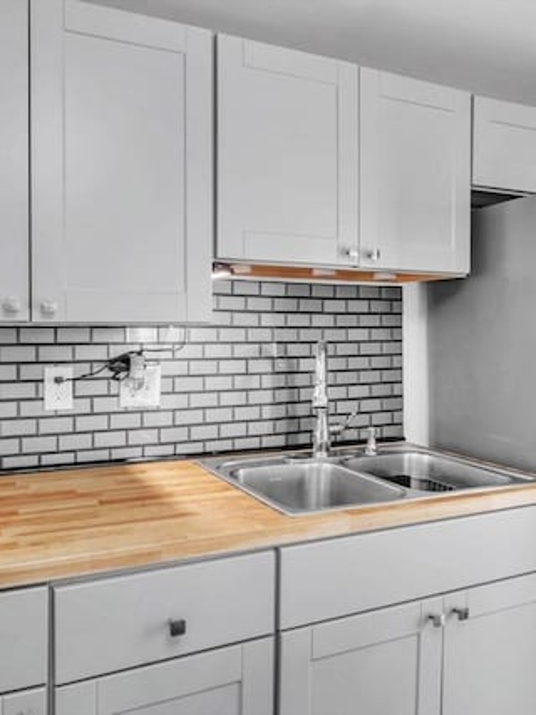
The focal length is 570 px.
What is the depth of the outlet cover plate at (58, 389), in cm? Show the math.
Opposite edges: (57, 366), (57, 411)
Real size ≈ 14.1 cm
Size in pixels = 411 - 366 = 45 px
Depth = focal length · real size / size in pixels = 570 · 14.1 / 45 = 178.6 cm
